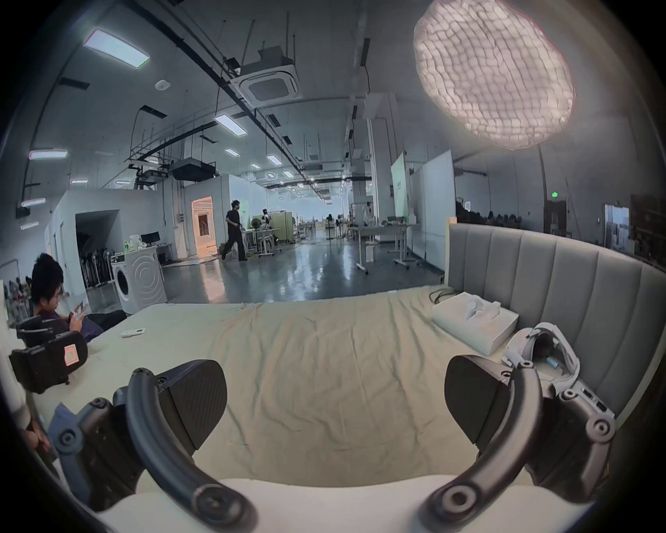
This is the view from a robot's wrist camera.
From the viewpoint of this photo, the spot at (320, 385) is 0.45 m away.
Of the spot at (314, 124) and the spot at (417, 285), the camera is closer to the spot at (417, 285).
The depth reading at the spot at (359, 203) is 6.91 m.
